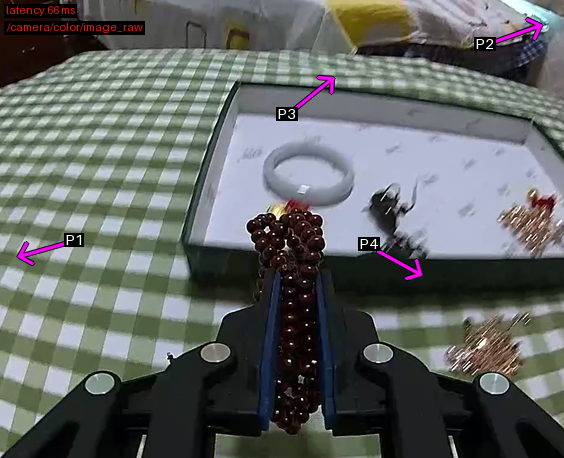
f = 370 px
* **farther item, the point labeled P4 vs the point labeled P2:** the point labeled P2
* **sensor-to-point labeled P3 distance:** 42.8 cm
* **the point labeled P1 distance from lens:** 20.7 cm
